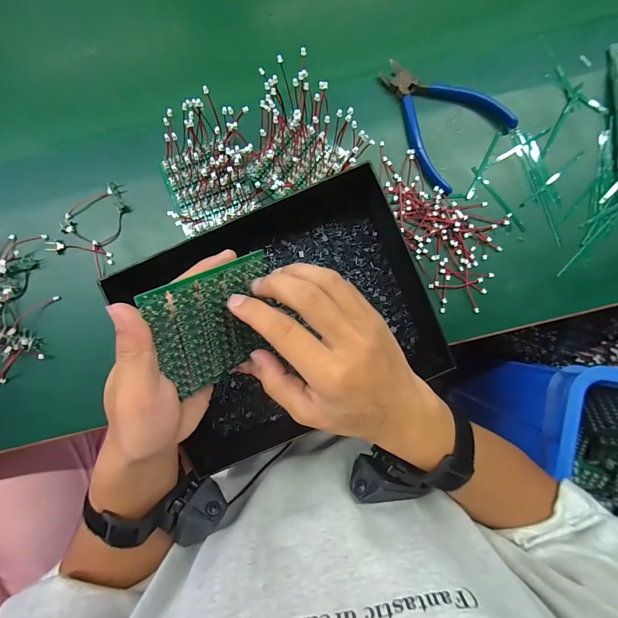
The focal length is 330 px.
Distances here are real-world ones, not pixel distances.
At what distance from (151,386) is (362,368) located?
0.120 metres

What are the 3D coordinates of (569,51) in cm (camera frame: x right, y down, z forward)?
(28.4, -28.1, 35.8)

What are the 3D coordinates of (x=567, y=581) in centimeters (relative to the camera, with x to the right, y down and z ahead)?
(16.8, 17.7, 21.3)

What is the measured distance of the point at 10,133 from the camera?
3.205 ft

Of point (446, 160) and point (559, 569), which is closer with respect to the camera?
point (559, 569)

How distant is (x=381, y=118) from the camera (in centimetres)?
35.0

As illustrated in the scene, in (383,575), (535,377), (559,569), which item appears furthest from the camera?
(535,377)

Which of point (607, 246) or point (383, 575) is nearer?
point (383, 575)

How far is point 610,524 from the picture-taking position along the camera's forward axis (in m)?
0.249

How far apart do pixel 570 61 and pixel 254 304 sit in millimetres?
444

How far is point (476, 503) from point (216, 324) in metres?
0.266

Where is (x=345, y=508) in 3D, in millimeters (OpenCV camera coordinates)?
(28, 152, 249)

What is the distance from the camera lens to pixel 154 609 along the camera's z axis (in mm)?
223

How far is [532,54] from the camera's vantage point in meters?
0.355

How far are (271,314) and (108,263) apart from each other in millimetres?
248

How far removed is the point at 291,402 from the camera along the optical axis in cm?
21.5

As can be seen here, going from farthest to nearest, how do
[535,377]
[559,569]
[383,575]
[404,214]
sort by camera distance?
[535,377] → [404,214] → [559,569] → [383,575]

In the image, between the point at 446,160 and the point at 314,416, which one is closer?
the point at 314,416

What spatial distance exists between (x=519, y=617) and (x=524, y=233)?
1.065 ft

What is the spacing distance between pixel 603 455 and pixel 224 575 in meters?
0.746

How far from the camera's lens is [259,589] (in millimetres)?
196

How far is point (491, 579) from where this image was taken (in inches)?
7.96

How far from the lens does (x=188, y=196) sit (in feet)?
1.111
